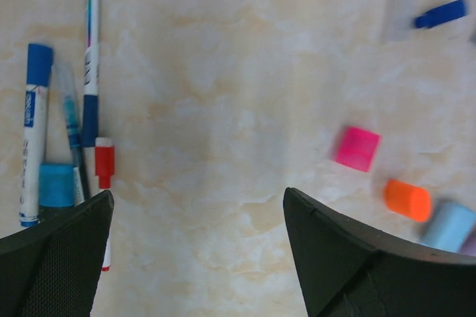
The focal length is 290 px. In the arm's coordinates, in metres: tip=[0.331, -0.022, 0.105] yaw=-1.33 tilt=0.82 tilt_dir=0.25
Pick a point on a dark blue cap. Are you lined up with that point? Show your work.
Dark blue cap: at (40, 52)
Going straight down, the gripper lands at: (200, 177)
Error right in the picture ≈ -0.122 m
Error up in the picture ≈ 0.095 m
Picture right, in the arm's axes = (cos(yaw), sin(yaw)) = (cos(-1.33), sin(-1.33)) = (0.238, -0.971)
Picture up, in the arm's axes = (-sin(yaw), cos(yaw)) = (0.971, 0.238)
Move = error right × picture right + error up × picture up = -0.122 × (0.238, -0.971) + 0.095 × (0.971, 0.238) = (0.063, 0.141) m
New position = tip + move = (0.331, -0.022) + (0.063, 0.141) = (0.394, 0.119) m
Distance to move = √(0.063² + 0.141²) = 0.154 m
Lined up (within 0.02 m)? 0.154 ≥ 0.02, so no
